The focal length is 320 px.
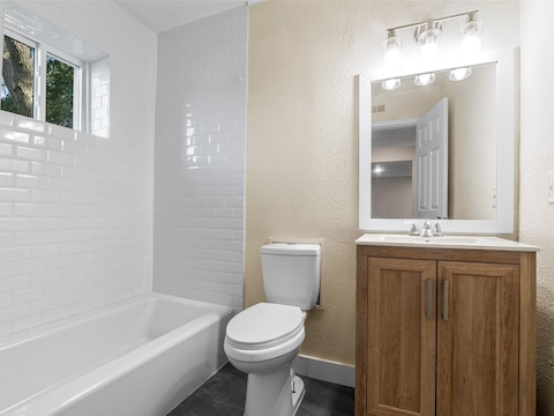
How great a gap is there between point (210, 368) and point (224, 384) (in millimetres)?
131

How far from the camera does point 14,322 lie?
162 cm

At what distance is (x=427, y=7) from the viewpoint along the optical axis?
187cm

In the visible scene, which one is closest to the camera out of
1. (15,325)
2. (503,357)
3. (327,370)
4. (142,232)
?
(503,357)

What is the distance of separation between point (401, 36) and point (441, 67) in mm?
308

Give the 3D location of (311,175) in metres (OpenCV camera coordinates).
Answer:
(0.22, -0.22, 2.10)

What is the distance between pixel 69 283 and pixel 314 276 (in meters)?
1.53

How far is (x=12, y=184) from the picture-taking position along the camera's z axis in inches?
63.5

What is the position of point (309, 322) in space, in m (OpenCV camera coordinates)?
(0.21, 0.75, 2.09)

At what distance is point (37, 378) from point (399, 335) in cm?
184

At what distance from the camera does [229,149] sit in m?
2.32

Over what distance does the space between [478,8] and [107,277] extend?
2814 mm

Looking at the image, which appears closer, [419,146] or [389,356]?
[389,356]

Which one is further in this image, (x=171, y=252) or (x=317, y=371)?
(x=171, y=252)

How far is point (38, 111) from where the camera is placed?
1.93 m

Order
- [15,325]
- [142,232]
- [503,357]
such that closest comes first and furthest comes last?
[503,357] → [15,325] → [142,232]

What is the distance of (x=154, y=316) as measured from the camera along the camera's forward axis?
2370 mm

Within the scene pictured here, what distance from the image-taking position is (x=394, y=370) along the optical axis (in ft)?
4.80

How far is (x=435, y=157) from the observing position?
6.09 feet

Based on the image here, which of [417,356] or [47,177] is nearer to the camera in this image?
[417,356]

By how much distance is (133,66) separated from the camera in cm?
240

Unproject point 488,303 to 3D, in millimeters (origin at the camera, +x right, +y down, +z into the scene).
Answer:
(864, 392, 1357)

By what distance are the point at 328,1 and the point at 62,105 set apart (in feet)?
6.35
